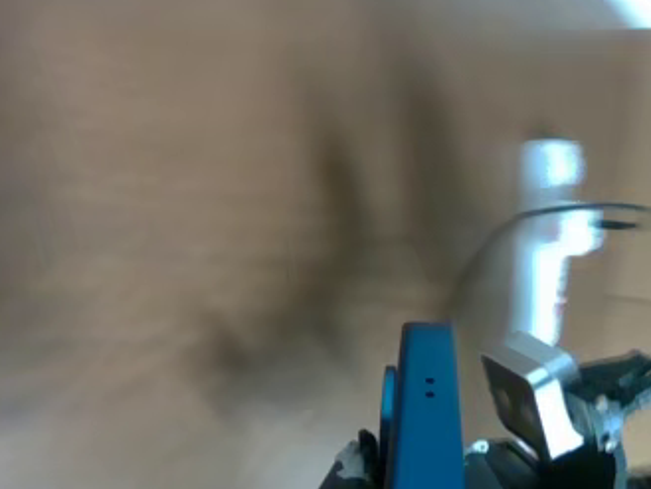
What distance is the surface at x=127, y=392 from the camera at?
Around 27.0 centimeters.
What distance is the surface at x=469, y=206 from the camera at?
Around 50.6 centimeters.
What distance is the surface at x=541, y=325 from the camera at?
Around 61.3 centimeters.
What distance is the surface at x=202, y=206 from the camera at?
Around 28.9 centimeters.
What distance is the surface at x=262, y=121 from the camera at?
Around 31.2 centimeters.
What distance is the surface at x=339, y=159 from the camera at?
Around 36.3 centimeters.
